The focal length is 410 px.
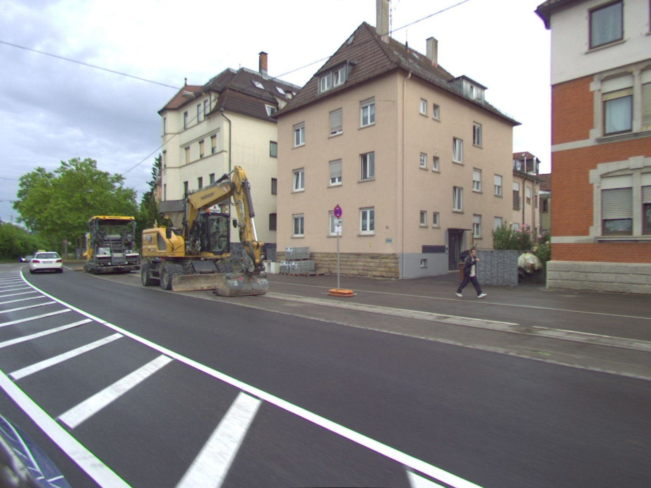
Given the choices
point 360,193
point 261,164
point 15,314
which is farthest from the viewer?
point 261,164

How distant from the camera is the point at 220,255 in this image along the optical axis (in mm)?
17606

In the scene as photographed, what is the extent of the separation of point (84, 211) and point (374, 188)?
4918 centimetres

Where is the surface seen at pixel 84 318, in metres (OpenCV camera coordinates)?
(-5.89, 1.78, 10.25)

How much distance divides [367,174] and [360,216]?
7.01 ft

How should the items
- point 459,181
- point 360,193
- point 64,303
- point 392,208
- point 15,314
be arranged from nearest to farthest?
point 15,314 < point 64,303 < point 392,208 < point 360,193 < point 459,181

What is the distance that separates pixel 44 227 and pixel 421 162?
170 feet

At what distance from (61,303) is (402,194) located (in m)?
14.4

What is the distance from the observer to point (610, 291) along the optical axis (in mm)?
12605

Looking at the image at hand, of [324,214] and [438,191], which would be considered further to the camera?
[324,214]

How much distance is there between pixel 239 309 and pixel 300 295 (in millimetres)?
4109

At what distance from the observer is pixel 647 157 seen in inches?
473

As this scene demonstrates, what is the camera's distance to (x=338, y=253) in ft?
73.7

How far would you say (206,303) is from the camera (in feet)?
44.2

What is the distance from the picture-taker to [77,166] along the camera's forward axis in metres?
55.4

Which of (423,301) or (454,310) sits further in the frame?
(423,301)

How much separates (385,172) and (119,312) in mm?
13176

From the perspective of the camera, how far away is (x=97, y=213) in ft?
172

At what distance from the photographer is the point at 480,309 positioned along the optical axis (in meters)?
10.9

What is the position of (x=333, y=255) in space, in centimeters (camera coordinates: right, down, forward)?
(49, 62, 2272)

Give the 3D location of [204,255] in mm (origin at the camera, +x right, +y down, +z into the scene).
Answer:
(-5091, 473, 17477)

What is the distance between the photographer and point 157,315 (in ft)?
34.8

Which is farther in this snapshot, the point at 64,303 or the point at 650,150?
the point at 64,303
